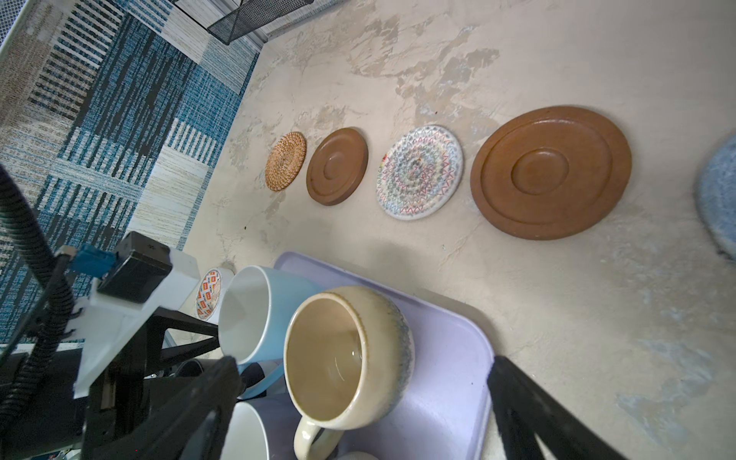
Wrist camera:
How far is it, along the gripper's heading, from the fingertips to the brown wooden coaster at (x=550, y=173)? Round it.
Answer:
Around 15 cm
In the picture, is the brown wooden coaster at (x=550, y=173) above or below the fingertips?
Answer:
Above
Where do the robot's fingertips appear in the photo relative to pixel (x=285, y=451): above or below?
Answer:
Above
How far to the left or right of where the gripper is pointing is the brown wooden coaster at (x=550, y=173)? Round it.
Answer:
Right: 15 cm
